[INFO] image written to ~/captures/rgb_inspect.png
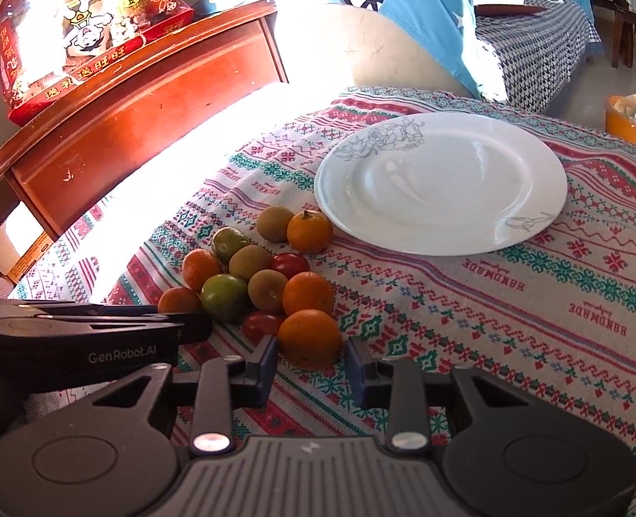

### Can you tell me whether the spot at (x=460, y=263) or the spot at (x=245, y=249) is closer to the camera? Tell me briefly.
Should be the spot at (x=460, y=263).

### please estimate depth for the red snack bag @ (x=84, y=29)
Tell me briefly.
Roughly 376 millimeters from the viewpoint.

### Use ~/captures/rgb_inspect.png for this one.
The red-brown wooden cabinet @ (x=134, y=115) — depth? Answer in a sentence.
It's roughly 376 millimeters from the lens.

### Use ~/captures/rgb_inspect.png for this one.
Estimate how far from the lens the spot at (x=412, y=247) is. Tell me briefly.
Around 191 millimeters.

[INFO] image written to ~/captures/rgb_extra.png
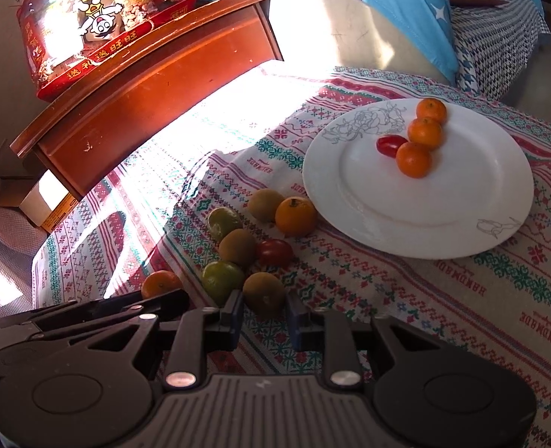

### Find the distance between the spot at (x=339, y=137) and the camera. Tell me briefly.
About 256 millimeters.

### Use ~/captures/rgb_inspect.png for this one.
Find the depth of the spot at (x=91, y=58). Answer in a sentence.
The camera is 419 millimeters from the spot at (x=91, y=58).

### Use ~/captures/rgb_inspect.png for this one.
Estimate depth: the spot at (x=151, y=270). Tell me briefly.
Depth: 265 millimeters.

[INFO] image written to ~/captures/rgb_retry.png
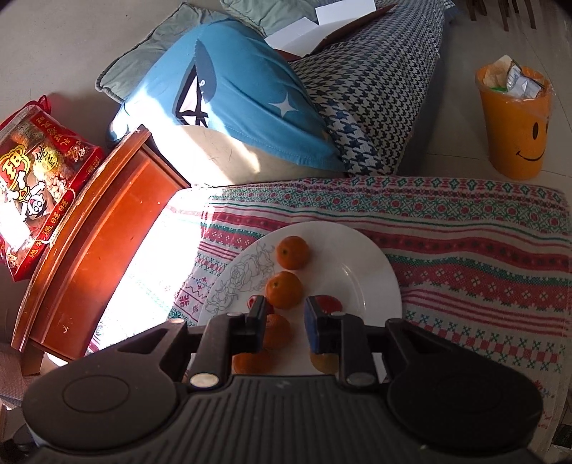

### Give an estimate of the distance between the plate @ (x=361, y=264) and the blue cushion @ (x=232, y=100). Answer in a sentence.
It comes to 203 millimeters.

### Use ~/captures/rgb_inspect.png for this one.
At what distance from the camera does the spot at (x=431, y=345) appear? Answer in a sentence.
The camera is 162 millimeters from the spot at (x=431, y=345).

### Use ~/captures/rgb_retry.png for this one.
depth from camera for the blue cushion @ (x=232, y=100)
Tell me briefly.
Around 245 millimeters.

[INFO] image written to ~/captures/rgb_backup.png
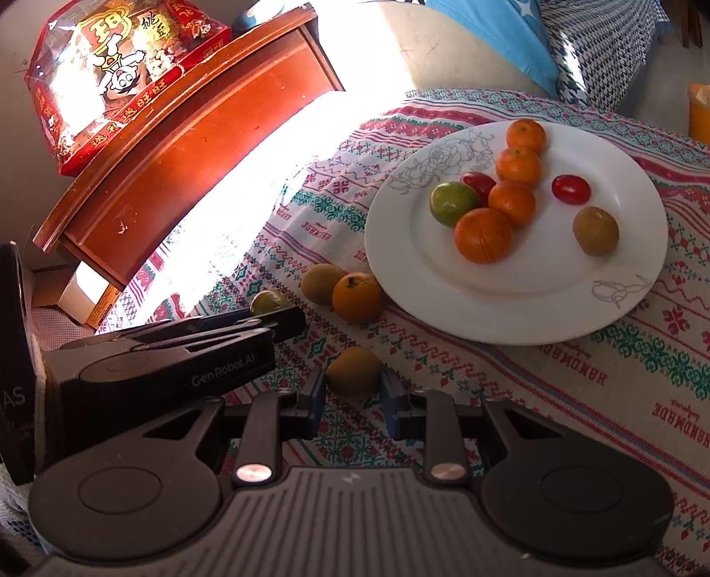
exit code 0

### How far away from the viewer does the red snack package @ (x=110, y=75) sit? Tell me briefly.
Approximately 346 millimeters.

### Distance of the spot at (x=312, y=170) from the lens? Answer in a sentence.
Its depth is about 331 millimeters.

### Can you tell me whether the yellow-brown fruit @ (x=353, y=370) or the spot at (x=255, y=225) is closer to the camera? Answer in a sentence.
The yellow-brown fruit @ (x=353, y=370) is nearer the lens.

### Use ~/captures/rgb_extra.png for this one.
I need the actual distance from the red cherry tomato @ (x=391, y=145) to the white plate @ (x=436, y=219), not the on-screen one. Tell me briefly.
77 millimeters or so.

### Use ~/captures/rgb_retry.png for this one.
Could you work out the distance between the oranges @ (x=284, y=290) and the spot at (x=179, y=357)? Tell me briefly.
Looks like 146 millimeters.

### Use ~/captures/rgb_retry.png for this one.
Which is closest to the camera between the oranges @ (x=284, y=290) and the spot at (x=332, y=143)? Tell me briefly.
Going with the oranges @ (x=284, y=290).

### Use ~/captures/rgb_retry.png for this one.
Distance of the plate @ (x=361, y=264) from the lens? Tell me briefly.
Looks like 207 millimeters.

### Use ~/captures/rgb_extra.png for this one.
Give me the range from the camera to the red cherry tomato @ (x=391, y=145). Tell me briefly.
Somewhere near 215 millimeters.

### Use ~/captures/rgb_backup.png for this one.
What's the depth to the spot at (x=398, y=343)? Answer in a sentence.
The spot at (x=398, y=343) sits about 180 millimeters away.

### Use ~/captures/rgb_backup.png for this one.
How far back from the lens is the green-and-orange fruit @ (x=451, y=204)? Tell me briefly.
About 184 millimeters from the camera.

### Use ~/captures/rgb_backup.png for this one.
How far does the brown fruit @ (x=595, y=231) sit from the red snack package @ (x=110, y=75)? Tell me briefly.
roughly 662 millimeters

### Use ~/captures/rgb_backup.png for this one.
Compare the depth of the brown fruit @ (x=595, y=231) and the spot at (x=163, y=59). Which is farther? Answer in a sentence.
I'd go with the spot at (x=163, y=59).

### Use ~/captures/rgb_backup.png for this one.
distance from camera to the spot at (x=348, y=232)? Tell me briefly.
251 millimeters or so.

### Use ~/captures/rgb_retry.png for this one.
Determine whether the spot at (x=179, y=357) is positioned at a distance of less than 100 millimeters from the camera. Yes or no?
yes

